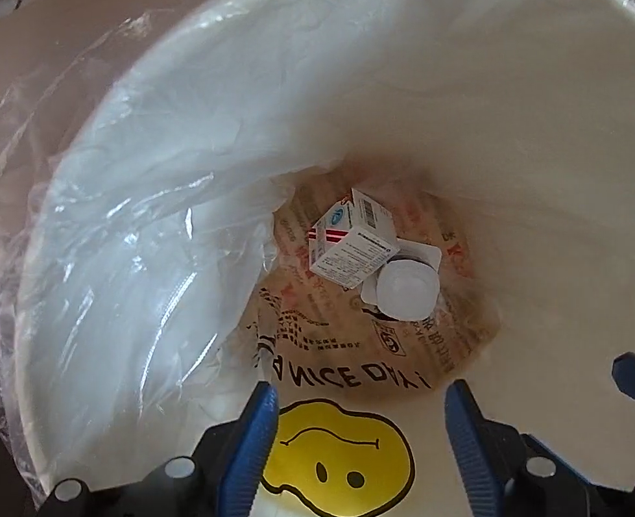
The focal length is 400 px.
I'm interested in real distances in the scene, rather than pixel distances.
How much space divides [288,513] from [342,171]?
0.743 feet

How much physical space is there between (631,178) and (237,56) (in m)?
0.14

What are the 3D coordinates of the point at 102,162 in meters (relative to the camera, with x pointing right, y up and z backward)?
(-0.038, 0.017, -0.060)

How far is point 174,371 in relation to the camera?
12.2cm

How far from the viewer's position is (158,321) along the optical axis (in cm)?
10.8

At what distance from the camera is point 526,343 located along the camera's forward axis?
9.41 inches

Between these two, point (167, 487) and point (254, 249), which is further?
point (254, 249)

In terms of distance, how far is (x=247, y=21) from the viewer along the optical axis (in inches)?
2.36

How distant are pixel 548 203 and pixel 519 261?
7.3 centimetres

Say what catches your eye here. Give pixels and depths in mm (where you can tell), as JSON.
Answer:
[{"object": "foil lid", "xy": [405, 291], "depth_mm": 285}, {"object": "clear plastic bag", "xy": [134, 226]}, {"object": "barcode", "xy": [370, 214], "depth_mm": 284}, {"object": "round white waste bin", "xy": [588, 135], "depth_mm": 113}]

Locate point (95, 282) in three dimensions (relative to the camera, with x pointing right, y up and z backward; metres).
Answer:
(-0.048, -0.004, -0.075)

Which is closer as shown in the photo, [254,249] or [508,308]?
[254,249]

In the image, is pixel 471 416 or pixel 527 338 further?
pixel 527 338

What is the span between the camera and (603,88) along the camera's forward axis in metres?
0.09

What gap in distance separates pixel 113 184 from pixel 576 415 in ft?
0.79

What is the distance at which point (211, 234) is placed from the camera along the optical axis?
4.92 inches

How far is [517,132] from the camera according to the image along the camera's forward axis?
0.14 metres

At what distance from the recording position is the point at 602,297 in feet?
0.55
